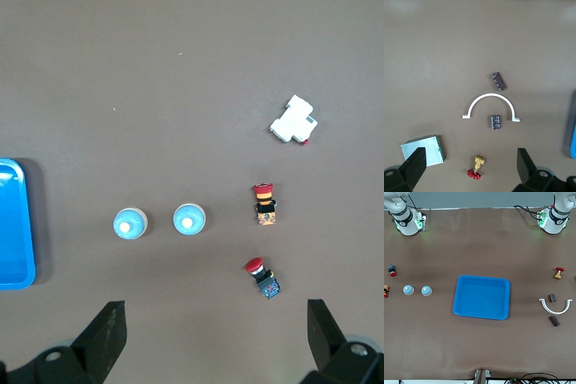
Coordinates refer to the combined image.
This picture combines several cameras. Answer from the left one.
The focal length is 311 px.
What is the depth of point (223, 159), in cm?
61.0
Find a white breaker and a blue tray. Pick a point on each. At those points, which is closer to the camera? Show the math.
White breaker: at (293, 119), depth ≈ 56.6 cm
Blue tray: at (3, 225), depth ≈ 63.2 cm
Comparison: 56.6 < 63.2
Closer to the camera: white breaker
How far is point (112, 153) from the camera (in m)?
0.613
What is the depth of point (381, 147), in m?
0.601
